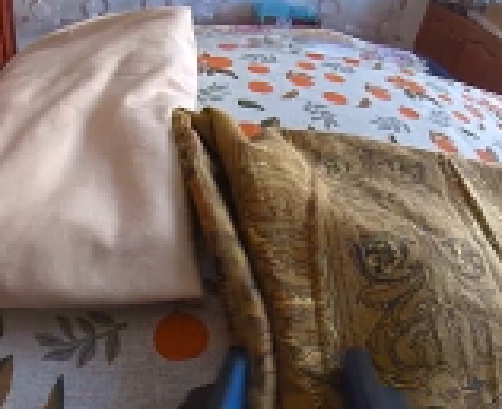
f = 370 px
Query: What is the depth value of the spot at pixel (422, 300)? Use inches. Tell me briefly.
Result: The spot at pixel (422, 300) sits about 4.9 inches away.
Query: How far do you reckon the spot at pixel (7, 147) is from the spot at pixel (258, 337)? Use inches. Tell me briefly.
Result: Roughly 5.2 inches.
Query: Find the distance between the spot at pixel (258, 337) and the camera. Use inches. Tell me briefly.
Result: Somewhere near 4.4 inches.
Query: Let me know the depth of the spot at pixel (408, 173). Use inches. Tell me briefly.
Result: 7.5 inches.
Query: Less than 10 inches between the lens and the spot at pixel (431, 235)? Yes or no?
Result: Yes
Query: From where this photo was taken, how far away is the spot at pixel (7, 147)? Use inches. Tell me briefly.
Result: 5.4 inches, roughly.
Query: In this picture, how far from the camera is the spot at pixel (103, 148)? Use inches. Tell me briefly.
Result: Roughly 5.9 inches from the viewpoint.
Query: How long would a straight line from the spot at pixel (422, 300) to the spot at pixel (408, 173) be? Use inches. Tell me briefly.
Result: Best guess: 3.4 inches.
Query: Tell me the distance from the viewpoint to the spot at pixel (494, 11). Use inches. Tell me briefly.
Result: Estimated at 56.2 inches.
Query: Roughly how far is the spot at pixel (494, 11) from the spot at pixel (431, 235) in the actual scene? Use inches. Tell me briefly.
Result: Just about 79.0 inches.
